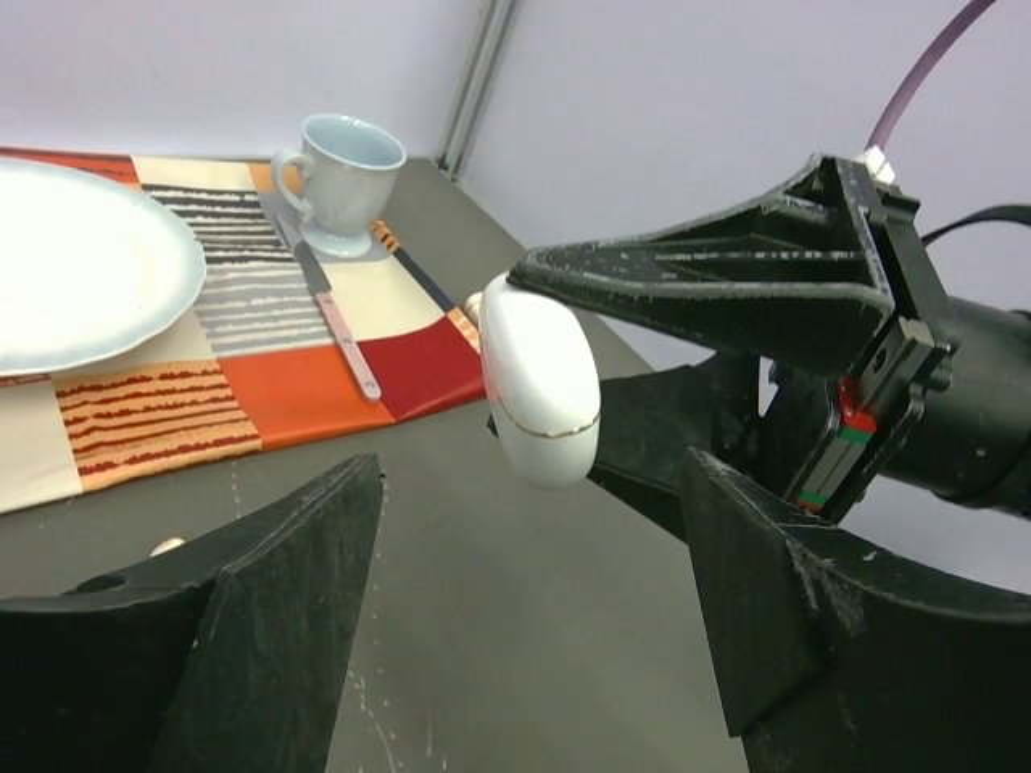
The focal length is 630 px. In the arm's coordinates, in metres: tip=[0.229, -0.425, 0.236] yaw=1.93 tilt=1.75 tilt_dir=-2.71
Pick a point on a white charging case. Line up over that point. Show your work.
White charging case: at (535, 350)
Spot straight below the gripper: (527, 468)
Error right in the picture ≈ -0.010 m
Error up in the picture ≈ 0.007 m
Picture right, in the arm's axes = (cos(yaw), sin(yaw)) = (cos(1.93), sin(1.93)) = (-0.352, 0.936)
Picture up, in the arm's axes = (-sin(yaw), cos(yaw)) = (-0.936, -0.352)
Move = error right × picture right + error up × picture up = -0.010 × (-0.352, 0.936) + 0.007 × (-0.936, -0.352) = (-0.003, -0.012) m
New position = tip + move = (0.229, -0.425) + (-0.003, -0.012) = (0.226, -0.437) m
Distance to move = √((-0.003)² + (-0.012)²) = 0.012 m
Lined up to begin with (within 0.02 m)? 0.012 < 0.02, so yes
